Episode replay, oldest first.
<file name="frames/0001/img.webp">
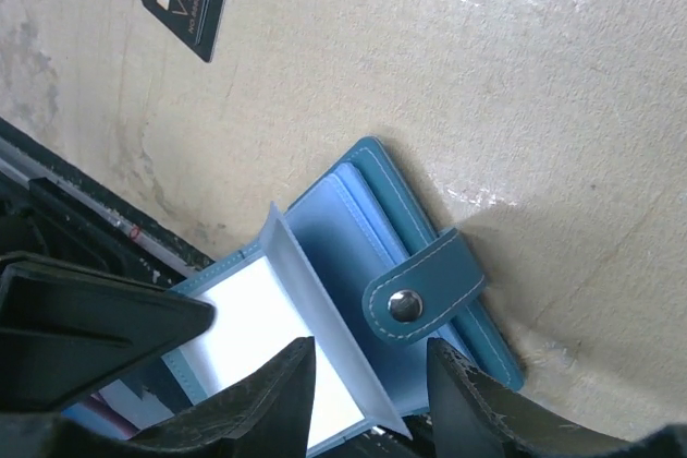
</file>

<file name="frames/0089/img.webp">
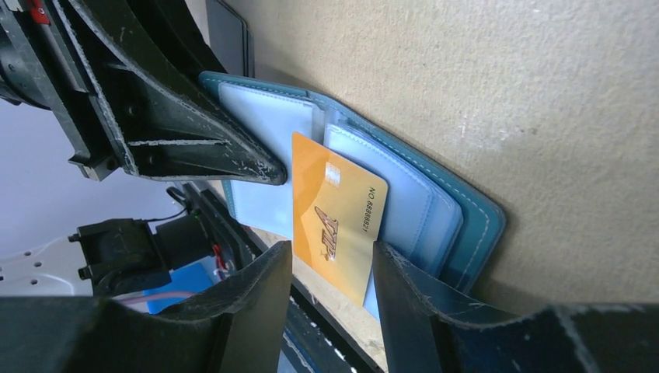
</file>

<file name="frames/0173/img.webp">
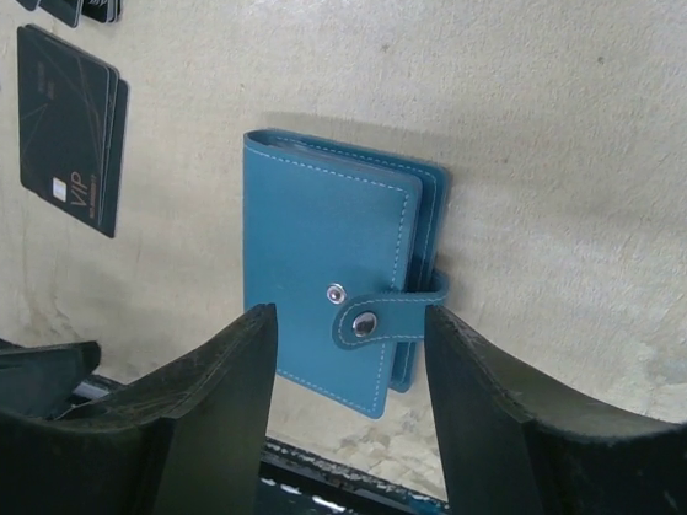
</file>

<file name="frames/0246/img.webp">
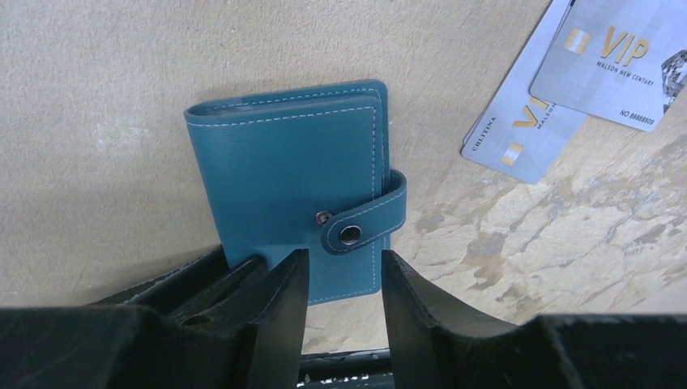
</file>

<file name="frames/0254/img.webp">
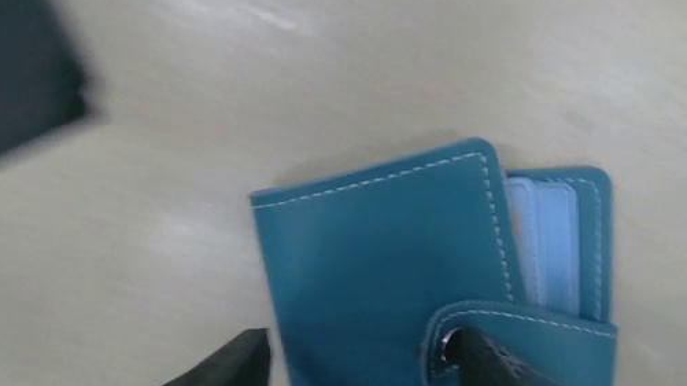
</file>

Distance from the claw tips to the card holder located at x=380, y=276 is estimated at 2 cm.
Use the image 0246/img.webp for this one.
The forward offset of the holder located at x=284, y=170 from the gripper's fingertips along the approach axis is 2 cm.
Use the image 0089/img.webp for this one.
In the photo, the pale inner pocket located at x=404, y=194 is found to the right of the gripper.
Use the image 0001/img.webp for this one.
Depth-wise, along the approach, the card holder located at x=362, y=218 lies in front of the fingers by 5 cm.
